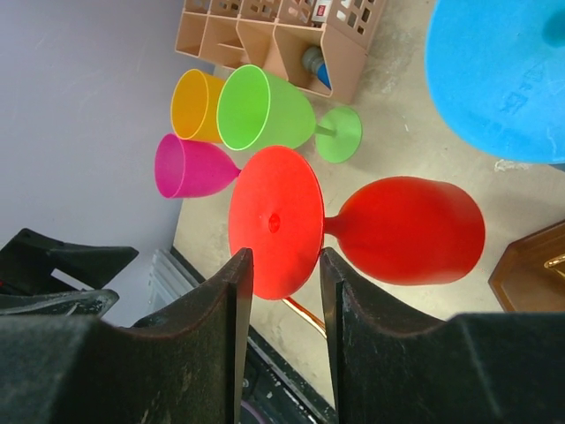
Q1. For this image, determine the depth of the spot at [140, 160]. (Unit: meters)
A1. 0.684 m, roughly.

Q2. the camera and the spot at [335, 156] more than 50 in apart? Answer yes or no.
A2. No.

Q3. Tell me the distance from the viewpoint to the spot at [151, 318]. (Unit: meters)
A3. Close to 0.076 m.

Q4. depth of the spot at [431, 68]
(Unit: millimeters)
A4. 114 mm.

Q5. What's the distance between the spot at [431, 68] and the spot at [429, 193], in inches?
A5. It comes to 4.6 in.

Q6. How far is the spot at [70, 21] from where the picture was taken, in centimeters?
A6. That's 52.0 cm.

